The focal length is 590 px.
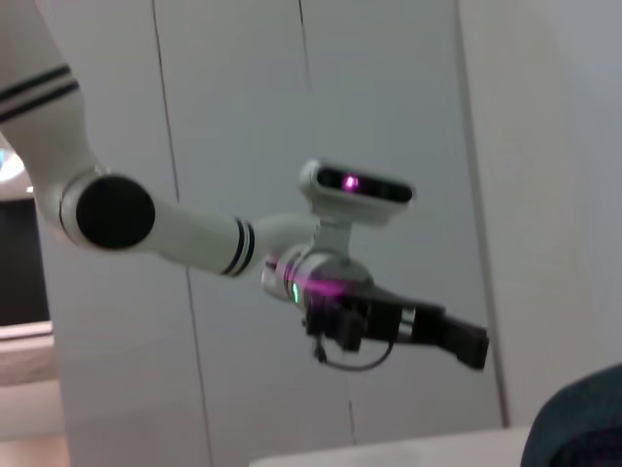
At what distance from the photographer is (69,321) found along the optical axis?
1521mm

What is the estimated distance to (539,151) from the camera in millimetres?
1094

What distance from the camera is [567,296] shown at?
1.065m

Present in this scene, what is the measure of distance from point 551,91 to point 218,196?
82.1cm

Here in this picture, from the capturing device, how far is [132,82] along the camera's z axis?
151.0 centimetres

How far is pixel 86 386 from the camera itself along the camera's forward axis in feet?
4.995

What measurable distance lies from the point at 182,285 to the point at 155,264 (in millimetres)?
87

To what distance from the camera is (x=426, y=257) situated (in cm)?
144.7

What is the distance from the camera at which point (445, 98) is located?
1445 mm

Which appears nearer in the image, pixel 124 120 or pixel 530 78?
pixel 530 78

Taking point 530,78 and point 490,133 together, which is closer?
point 530,78

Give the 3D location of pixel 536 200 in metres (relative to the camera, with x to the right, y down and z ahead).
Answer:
(0.419, -0.068, 1.131)

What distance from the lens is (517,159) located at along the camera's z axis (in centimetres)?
119.3

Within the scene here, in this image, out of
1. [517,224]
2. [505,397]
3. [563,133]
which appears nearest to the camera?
[563,133]

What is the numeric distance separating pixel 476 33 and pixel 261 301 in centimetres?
80.9

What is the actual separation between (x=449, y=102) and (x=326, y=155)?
0.327 m

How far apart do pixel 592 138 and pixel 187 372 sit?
1078 millimetres

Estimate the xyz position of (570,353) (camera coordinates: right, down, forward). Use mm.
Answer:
(460, 214, 1083)

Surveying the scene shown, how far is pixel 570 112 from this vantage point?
96.7 centimetres

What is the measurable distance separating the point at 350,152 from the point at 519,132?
0.433 m

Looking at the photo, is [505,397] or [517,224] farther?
[505,397]

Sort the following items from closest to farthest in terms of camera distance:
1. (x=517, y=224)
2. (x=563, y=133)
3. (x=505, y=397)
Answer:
(x=563, y=133) → (x=517, y=224) → (x=505, y=397)

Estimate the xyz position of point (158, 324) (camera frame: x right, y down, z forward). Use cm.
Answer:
(-40.5, 22.4, 150.8)
